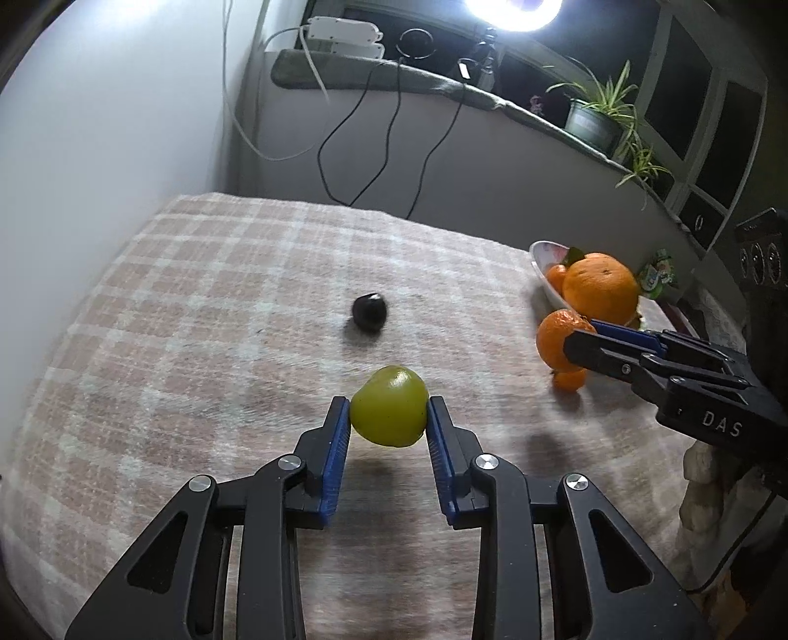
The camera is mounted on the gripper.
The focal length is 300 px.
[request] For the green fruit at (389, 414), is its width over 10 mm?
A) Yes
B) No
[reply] A
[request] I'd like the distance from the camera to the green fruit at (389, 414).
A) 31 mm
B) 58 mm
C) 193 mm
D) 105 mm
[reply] D
